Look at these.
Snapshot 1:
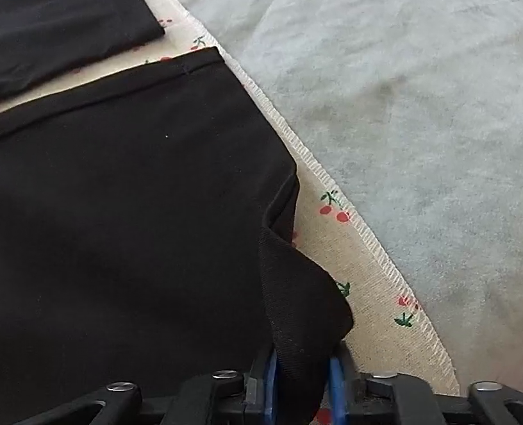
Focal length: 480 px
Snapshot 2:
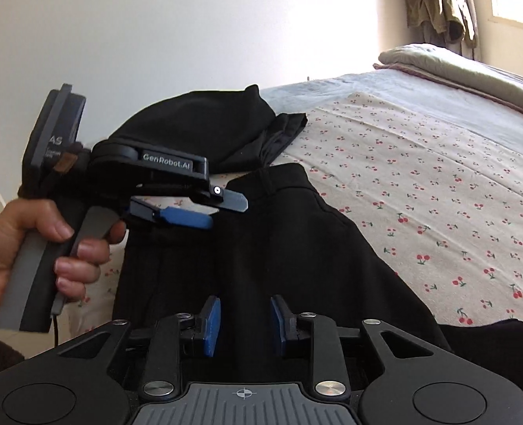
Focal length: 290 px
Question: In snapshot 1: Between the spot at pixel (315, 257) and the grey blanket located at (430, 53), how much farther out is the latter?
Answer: 0.079 metres

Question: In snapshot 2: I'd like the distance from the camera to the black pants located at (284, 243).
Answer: 0.262 metres

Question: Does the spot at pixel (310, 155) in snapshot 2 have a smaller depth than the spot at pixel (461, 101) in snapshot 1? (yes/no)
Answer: No

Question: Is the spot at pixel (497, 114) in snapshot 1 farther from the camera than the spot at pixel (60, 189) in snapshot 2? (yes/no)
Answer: Yes

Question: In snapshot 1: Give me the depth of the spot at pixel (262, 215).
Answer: 0.202 metres

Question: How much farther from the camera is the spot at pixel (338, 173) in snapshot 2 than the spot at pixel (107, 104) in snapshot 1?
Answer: 0.154 metres

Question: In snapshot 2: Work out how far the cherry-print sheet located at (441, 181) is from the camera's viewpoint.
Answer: 0.372 metres

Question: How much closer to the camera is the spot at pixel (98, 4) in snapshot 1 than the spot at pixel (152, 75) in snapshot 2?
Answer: 0.827 metres

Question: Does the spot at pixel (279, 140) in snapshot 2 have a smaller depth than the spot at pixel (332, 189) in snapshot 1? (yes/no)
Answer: No

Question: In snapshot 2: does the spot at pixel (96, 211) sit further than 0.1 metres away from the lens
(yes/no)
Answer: Yes

